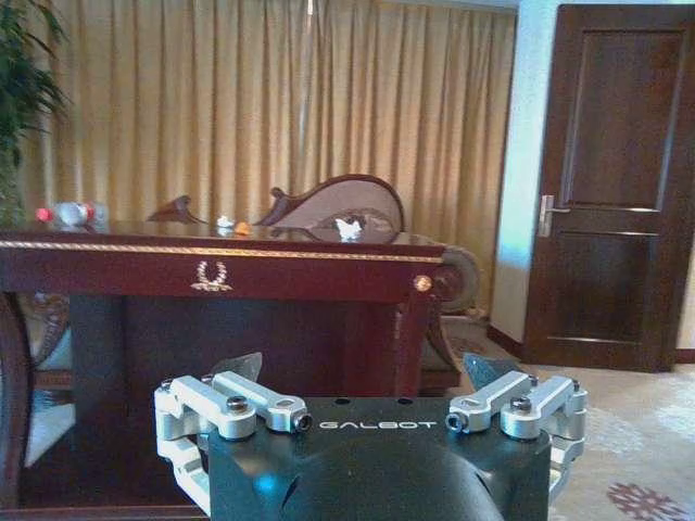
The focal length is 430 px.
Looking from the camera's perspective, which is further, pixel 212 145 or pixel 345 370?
pixel 212 145

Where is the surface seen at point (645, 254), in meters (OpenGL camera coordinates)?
(1.700, 0.049, -2.365)

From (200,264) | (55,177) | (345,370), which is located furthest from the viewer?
(55,177)

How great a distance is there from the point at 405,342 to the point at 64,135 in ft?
9.713

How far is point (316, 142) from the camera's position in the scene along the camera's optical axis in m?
3.112

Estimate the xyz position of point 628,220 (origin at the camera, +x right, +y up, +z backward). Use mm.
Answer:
(1594, 238, -2354)

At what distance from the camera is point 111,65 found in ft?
9.497

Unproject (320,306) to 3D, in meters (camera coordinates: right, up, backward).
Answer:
(-0.079, -0.157, -1.544)

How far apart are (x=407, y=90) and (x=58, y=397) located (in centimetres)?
287.4

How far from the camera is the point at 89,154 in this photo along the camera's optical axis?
9.712ft

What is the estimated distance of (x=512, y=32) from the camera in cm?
319.5

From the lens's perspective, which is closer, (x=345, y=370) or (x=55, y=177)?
(x=345, y=370)

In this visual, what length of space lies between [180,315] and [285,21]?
241.8 centimetres

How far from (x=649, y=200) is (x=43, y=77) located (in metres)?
3.449

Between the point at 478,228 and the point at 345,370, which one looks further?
the point at 478,228

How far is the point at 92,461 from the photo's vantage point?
1362 millimetres

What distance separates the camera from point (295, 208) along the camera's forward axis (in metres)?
2.655

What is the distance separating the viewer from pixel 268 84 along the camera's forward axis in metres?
3.034

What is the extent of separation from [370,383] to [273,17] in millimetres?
2657

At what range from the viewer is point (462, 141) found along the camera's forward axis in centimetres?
326.1

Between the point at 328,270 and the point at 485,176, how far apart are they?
2.620 meters

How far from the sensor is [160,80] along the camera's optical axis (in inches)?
116.00

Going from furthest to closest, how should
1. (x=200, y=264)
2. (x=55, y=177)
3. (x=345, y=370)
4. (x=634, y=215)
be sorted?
(x=55, y=177)
(x=634, y=215)
(x=345, y=370)
(x=200, y=264)
